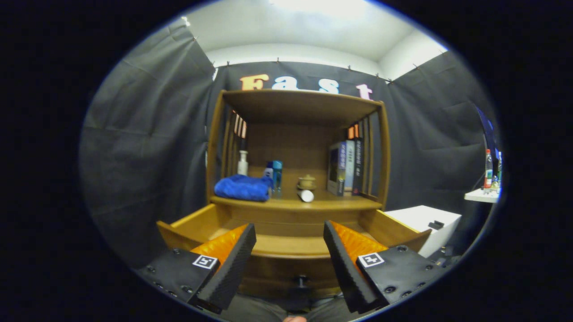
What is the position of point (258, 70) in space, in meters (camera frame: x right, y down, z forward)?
(-0.317, -1.140, 1.170)

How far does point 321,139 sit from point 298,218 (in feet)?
1.609

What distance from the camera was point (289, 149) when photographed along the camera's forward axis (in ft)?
2.520

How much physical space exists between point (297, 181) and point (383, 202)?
18.15 inches

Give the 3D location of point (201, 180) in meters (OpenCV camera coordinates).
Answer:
(-0.709, 0.130, 1.033)

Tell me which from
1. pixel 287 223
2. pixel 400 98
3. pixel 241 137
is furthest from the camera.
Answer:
pixel 400 98

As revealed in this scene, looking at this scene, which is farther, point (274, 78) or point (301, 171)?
point (274, 78)

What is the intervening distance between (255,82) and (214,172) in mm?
1207

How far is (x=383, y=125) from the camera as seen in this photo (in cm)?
41.3

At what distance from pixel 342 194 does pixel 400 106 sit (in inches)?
56.11

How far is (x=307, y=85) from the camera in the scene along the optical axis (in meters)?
1.149

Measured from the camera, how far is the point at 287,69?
1.164 m

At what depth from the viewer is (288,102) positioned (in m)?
0.484

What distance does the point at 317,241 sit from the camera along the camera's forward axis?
37.7 centimetres

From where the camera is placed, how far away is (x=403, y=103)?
1.060m

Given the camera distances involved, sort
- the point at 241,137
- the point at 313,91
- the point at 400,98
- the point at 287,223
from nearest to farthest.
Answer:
the point at 313,91, the point at 287,223, the point at 241,137, the point at 400,98

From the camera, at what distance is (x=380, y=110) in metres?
0.424

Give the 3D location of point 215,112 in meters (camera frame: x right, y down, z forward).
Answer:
(-0.245, -0.211, 0.415)

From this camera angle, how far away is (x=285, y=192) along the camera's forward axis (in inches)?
23.77

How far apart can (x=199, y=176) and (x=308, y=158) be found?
0.866 meters

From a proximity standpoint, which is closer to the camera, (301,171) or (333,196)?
(333,196)

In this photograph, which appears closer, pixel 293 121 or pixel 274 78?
pixel 293 121

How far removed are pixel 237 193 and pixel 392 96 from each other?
1.837 meters
